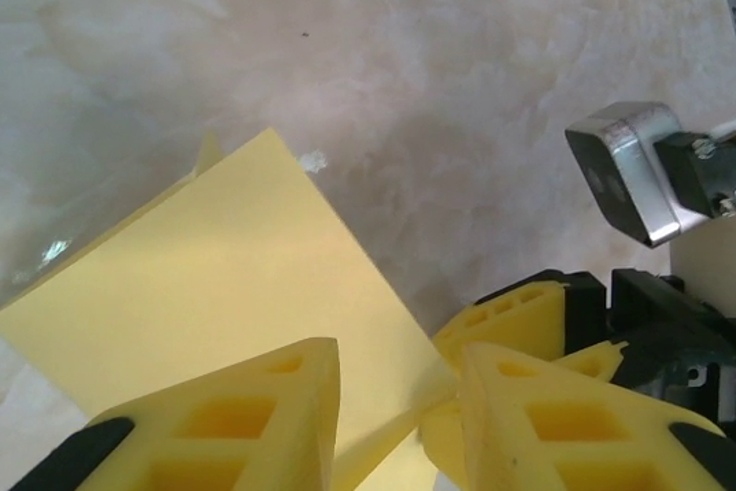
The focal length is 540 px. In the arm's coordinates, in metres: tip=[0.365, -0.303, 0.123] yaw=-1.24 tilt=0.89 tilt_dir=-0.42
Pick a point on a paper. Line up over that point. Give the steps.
Paper: at (243, 266)
Spot straight below the gripper: (251, 327)
Error right in the picture ≈ -0.003 m
Error up in the picture ≈ 0.015 m
Picture right, in the arm's axes = (cos(yaw), sin(yaw)) = (cos(-1.24), sin(-1.24)) = (0.325, -0.946)
Picture up, in the arm's axes = (-sin(yaw), cos(yaw)) = (0.946, 0.325)
Move = error right × picture right + error up × picture up = -0.003 × (0.325, -0.946) + 0.015 × (0.946, 0.325) = (0.013, 0.008) m
Target = tip + move = (0.365, -0.303) + (0.013, 0.008) = (0.378, -0.295) m
Length of the move = √(0.013² + 0.008²) = 0.015 m
Lined up already (within 0.02 m)? 0.015 < 0.02, so yes
